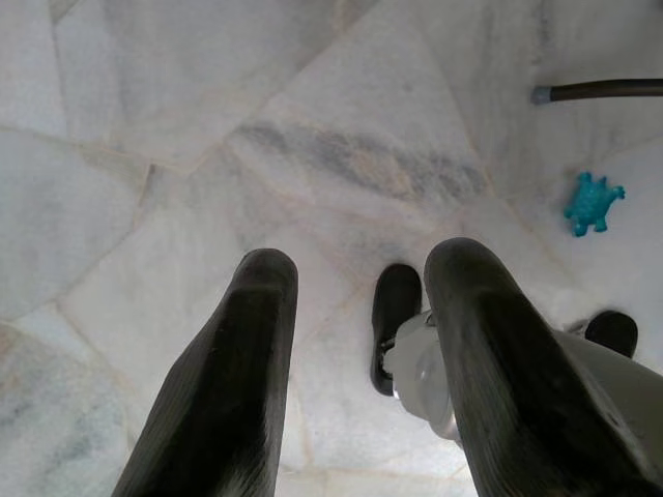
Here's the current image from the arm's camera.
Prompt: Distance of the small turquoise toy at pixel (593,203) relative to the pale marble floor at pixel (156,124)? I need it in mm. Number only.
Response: 671

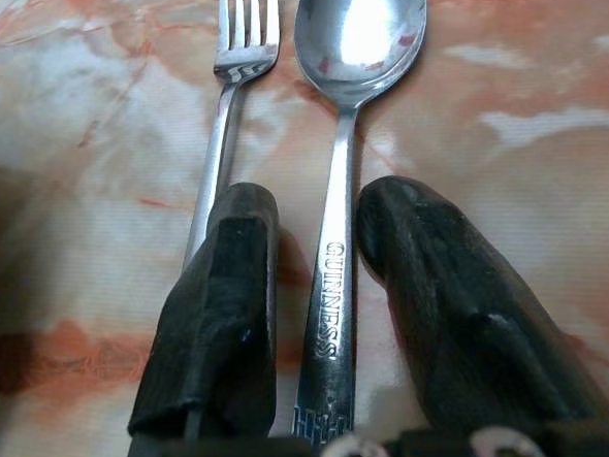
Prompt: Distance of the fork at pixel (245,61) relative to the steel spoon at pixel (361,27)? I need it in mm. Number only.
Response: 42

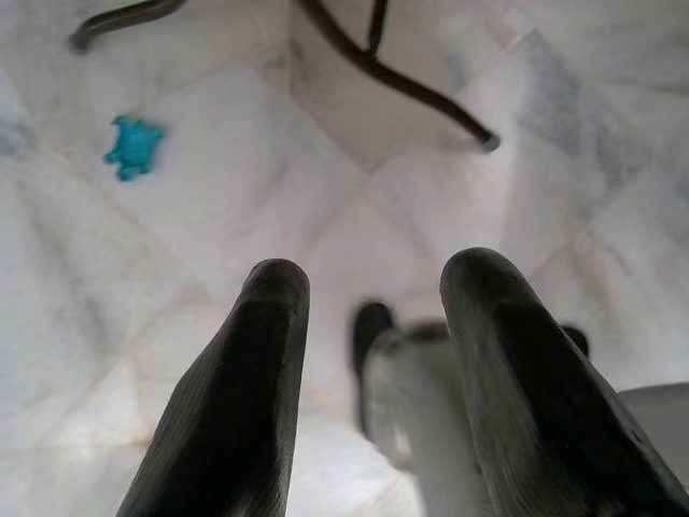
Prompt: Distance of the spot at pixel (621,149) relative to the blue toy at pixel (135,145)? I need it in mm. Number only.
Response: 734

